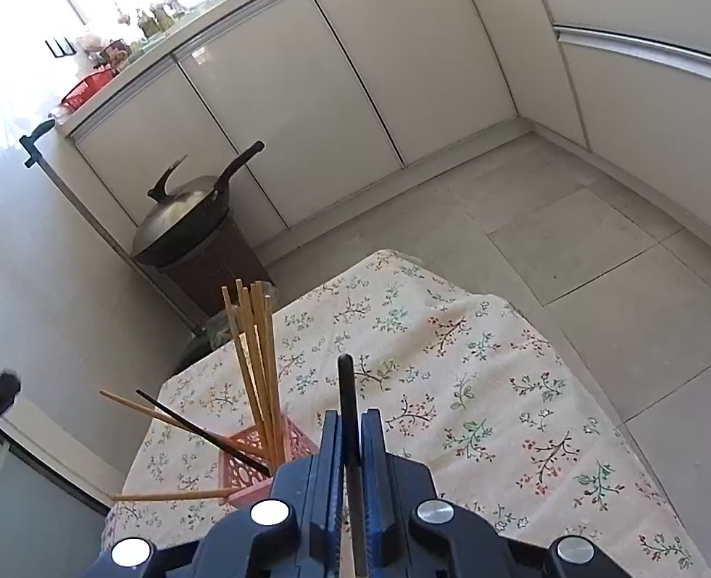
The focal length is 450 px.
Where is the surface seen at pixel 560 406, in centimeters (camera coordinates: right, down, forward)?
(18.4, 10.3, 36.1)

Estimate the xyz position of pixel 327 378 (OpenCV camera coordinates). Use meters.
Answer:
(-0.033, 0.105, 0.521)

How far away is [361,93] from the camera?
3.854 ft

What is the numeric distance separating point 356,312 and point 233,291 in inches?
25.65

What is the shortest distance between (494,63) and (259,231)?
888mm

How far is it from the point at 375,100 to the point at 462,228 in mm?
444

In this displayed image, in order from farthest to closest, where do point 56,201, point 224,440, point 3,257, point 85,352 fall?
point 56,201 → point 85,352 → point 3,257 → point 224,440

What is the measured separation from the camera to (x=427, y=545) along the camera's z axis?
73 mm

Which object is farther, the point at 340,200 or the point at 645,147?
the point at 340,200

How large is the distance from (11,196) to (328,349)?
0.824 meters

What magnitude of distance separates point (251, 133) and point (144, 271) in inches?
19.08

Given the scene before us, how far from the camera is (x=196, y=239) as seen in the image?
1038 millimetres

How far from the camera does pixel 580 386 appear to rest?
14.71 inches

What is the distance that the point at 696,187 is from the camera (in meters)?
0.599

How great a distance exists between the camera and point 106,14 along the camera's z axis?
53.19 inches

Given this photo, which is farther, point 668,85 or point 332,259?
point 332,259

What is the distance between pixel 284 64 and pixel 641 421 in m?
1.148

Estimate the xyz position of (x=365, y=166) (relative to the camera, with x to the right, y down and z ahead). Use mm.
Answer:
(30, -367, 1306)

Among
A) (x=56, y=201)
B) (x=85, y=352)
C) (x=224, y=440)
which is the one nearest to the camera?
(x=224, y=440)

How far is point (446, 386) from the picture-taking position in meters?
0.444

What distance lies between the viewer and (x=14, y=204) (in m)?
0.777

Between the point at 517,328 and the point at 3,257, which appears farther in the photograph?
the point at 3,257

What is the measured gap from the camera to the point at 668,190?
695 millimetres
